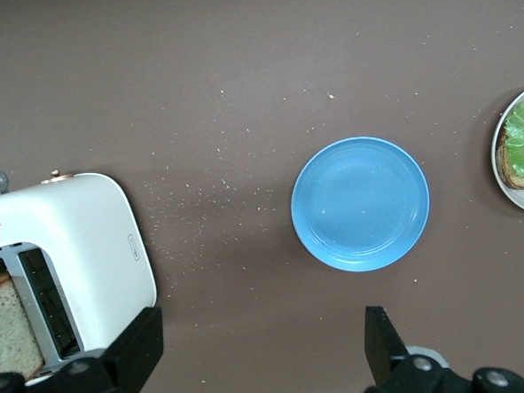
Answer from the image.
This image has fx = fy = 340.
Question: For the slowest grab of the toaster, should the gripper parked at the right or left edge of the picture be used?
Answer: right

Question: If the image were mirrored left to right before planning, on which side, right or left, would the toaster appear?
Answer: right

Question: If this image were split down the middle into two tiles, which tile would hold the blue plate near [361, 195], right or left?
Answer: right

